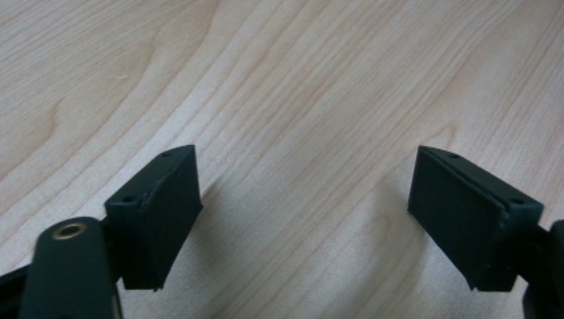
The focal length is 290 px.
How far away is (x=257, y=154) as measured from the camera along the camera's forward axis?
0.367ft

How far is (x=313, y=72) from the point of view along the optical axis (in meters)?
0.128

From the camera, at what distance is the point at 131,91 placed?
12.5 centimetres

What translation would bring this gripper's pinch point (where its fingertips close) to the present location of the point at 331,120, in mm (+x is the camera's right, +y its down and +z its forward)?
(10, -18, 6)

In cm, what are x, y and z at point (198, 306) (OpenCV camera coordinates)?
(-2.6, 4.6, 9.0)

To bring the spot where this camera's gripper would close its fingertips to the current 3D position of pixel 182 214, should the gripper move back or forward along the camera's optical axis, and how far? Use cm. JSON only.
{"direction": "back", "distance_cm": 3.4}

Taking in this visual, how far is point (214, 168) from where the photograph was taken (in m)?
0.110

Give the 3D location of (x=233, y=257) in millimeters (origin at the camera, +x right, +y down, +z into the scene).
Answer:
(-16, 33, 96)

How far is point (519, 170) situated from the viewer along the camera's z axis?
0.356ft

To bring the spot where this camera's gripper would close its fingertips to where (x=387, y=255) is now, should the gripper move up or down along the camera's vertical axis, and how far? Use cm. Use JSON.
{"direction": "down", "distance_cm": 3.0}

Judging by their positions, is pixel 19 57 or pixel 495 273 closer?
pixel 495 273

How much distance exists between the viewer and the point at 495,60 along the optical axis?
0.430ft

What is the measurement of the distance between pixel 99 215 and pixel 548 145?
17.3 cm

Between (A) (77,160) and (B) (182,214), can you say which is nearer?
(B) (182,214)

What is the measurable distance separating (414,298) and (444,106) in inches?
3.04

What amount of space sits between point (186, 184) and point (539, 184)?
0.409 ft

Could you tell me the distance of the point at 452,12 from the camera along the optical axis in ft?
0.472

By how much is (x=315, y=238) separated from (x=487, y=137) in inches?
3.18

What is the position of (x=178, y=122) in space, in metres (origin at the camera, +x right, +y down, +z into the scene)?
(-0.042, -0.015, 0.118)

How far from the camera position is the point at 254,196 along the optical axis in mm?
105

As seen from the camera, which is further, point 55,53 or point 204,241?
point 55,53

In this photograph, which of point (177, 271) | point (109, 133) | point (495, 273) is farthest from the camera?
point (109, 133)

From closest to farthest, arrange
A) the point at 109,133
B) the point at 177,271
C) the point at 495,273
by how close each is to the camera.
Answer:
the point at 495,273 < the point at 177,271 < the point at 109,133

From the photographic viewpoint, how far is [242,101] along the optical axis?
12.2 centimetres

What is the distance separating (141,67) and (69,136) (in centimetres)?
4.2

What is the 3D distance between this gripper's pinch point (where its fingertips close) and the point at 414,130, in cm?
4.6

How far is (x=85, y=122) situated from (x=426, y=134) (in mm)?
139
